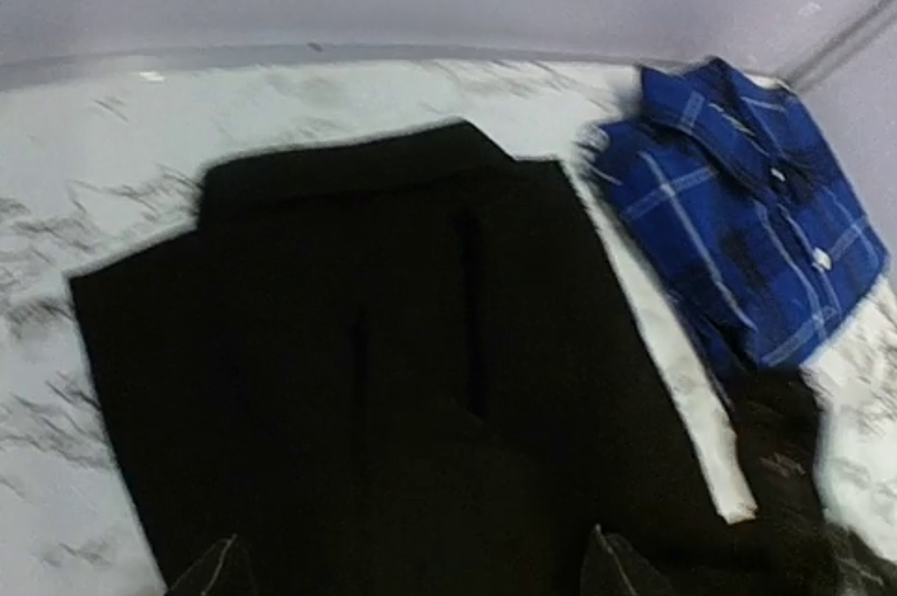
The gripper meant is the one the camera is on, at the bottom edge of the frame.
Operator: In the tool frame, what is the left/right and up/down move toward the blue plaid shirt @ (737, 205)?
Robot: 21.0 centimetres to the right and 4.5 centimetres down
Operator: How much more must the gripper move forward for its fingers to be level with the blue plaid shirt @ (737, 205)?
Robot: ~28.8 centimetres
